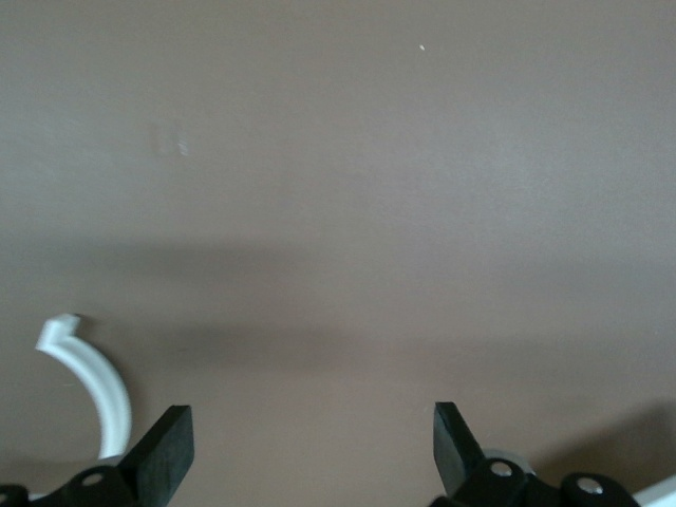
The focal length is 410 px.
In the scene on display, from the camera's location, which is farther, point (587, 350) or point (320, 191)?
point (587, 350)

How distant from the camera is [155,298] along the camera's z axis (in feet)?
1.10

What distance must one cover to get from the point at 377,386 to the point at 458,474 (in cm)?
24.3

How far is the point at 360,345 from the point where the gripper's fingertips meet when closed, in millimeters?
188

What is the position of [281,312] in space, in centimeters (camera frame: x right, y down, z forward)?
(-5.0, 4.5, 34.2)

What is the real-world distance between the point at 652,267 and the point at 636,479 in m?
0.20

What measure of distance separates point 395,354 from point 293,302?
3.88 inches

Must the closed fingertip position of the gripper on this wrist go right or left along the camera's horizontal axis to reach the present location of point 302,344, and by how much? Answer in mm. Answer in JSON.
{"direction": "left", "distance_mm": 22}

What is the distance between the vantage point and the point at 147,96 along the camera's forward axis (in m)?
0.32

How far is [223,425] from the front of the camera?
0.35 m

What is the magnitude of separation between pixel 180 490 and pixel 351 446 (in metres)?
0.16

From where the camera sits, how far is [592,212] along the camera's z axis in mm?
345

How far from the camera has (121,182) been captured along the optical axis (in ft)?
1.06

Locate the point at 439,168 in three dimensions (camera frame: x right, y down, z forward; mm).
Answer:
(80, -73, 334)

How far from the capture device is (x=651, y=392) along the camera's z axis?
0.37 m

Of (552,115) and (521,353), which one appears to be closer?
(552,115)

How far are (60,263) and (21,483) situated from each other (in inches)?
7.71

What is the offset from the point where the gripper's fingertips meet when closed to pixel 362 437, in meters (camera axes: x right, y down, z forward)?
(0.029, 0.096, 0.196)

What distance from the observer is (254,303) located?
0.34 m

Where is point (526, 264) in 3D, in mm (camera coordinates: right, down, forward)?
(158, 6, 348)

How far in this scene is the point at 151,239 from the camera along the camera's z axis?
33.0cm

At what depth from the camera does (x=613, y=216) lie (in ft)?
1.14

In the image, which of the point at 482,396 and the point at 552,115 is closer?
the point at 552,115

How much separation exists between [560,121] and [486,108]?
0.06m

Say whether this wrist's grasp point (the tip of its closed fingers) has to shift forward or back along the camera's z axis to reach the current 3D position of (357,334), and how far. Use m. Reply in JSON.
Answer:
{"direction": "forward", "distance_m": 0.184}
